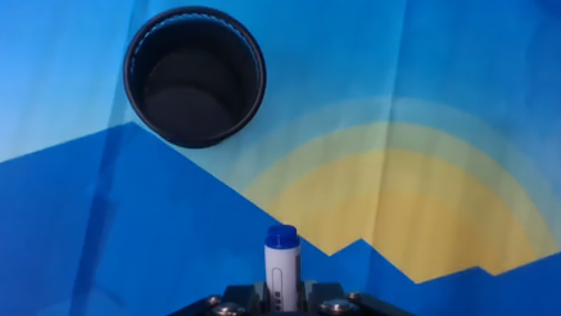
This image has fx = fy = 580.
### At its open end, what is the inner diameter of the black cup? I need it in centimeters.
8.1

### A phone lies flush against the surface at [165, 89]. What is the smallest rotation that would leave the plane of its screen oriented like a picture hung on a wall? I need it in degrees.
89

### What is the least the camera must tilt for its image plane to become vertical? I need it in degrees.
80

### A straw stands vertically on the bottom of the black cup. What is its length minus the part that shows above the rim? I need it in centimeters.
9.1

